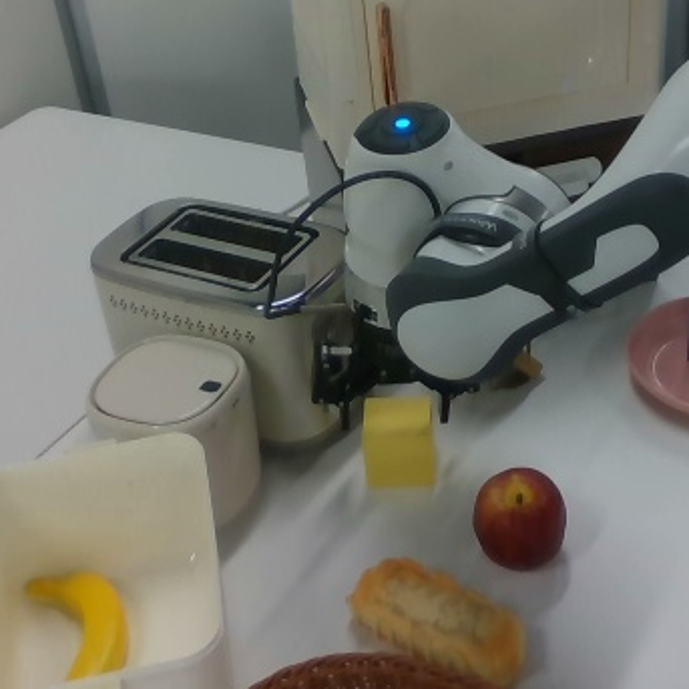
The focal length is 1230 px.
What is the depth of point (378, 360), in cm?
102.1
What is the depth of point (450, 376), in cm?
84.2
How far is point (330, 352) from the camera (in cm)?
105.5
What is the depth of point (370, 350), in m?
1.018
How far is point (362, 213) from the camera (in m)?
0.905
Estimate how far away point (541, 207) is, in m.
0.876
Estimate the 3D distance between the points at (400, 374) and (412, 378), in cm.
1.3
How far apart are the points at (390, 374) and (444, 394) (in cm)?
6.6
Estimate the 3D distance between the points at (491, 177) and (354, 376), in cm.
28.1
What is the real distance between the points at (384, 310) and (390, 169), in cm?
14.2
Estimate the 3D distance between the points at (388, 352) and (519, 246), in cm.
25.8
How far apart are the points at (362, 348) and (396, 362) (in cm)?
3.2
